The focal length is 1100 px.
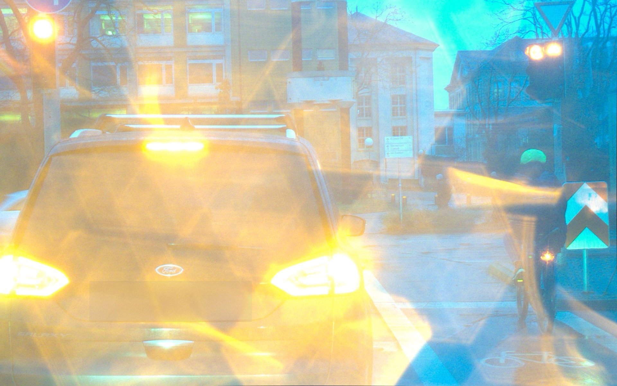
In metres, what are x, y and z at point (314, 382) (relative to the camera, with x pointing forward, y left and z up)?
(4.71, -0.03, -0.82)

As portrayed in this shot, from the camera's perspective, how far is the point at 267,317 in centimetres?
473

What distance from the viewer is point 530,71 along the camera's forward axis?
12476 millimetres

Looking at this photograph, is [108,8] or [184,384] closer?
[184,384]

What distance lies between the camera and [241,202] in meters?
4.79

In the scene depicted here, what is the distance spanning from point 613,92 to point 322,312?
11518 millimetres

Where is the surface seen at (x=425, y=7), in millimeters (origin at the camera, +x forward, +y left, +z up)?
(15725, -1706, 2579)

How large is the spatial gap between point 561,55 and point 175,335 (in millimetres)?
8730

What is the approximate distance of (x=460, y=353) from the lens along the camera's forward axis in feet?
41.2

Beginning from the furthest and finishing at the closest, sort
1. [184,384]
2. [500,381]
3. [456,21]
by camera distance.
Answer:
[456,21] > [500,381] > [184,384]

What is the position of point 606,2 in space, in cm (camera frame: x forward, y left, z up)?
(1518, -413, 255)

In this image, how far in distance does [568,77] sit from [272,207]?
8411 mm

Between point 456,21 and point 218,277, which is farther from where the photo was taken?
point 456,21

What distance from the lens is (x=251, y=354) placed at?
469cm

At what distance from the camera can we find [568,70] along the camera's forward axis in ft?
40.8

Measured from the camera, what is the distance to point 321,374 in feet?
15.4

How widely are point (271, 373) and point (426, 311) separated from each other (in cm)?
801

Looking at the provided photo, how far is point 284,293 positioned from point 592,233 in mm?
8310

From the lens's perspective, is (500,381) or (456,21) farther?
(456,21)

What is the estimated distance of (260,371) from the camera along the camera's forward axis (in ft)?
15.4

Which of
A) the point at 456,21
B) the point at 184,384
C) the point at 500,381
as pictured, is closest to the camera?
the point at 184,384

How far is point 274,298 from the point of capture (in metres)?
4.76

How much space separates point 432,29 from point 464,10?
0.53 metres
